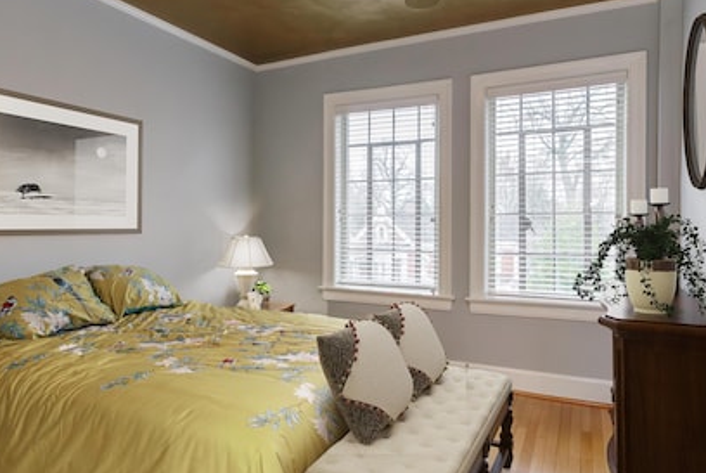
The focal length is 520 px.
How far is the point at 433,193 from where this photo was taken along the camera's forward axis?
14.3ft

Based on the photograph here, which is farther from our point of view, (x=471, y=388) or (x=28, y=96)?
(x=28, y=96)

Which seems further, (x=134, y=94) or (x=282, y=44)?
(x=282, y=44)

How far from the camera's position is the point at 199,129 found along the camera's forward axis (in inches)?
170

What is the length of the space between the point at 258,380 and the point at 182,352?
60cm

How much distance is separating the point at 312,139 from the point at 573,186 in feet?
7.33

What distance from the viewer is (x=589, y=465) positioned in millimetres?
2941

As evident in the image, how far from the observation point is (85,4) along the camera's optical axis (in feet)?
10.8

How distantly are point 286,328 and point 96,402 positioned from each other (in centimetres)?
127

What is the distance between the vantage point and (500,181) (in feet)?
13.5

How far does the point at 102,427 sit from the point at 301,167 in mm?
3279

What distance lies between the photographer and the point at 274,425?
69.4 inches

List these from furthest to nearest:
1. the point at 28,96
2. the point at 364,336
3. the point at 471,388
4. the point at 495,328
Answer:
the point at 495,328, the point at 28,96, the point at 471,388, the point at 364,336

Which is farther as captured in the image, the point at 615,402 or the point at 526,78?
the point at 526,78

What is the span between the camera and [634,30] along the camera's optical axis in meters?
3.69

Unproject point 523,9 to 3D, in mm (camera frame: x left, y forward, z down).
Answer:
(-1237, 3811, -1663)

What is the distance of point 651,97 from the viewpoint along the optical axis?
3647mm

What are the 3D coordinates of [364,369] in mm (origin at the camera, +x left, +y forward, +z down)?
(-37, 1967, 491)

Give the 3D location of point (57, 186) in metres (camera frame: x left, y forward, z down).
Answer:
(1.87, 3.16, -0.32)

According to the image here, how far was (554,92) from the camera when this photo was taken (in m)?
3.95

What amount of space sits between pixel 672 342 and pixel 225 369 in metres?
1.73

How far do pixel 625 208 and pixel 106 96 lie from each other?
3708 millimetres

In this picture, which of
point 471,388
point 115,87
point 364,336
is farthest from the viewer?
point 115,87
